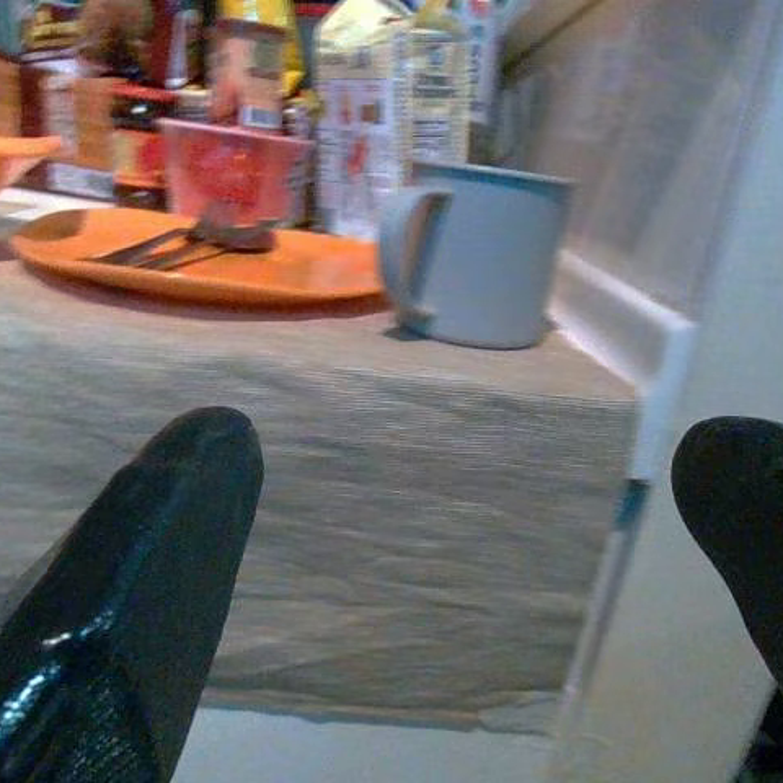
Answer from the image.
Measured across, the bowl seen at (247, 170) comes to 6 centimeters.
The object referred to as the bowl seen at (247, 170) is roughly 11 centimeters long.
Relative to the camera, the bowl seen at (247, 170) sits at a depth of 52 centimeters.
